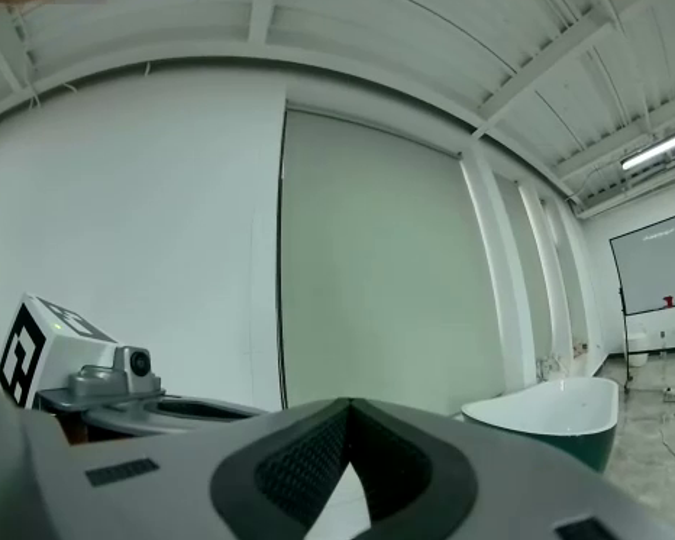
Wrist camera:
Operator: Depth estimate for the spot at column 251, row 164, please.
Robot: 0.97 m.
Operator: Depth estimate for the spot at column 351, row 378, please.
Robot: 1.01 m.
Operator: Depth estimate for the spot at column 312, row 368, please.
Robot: 0.98 m.
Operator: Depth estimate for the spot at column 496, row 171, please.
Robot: 2.07 m.
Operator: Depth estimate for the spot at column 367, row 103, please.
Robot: 1.49 m.
